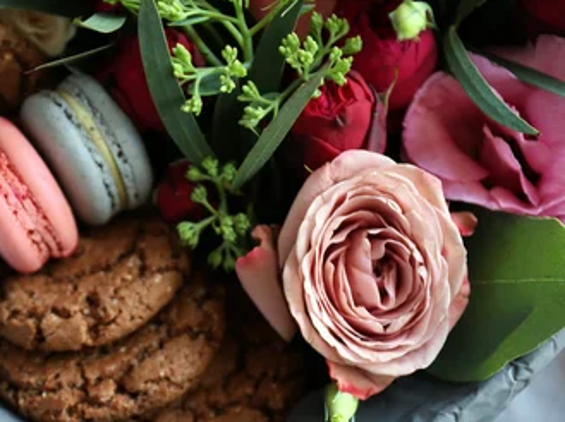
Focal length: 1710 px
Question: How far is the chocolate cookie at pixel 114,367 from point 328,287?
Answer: 7.3 centimetres

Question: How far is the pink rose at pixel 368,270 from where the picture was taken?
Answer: 47.2 centimetres

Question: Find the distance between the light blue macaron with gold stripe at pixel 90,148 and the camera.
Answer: 49.3 centimetres

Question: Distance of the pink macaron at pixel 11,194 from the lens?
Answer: 49.3 centimetres

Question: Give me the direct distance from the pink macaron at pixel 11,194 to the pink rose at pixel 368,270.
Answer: 10.5 centimetres

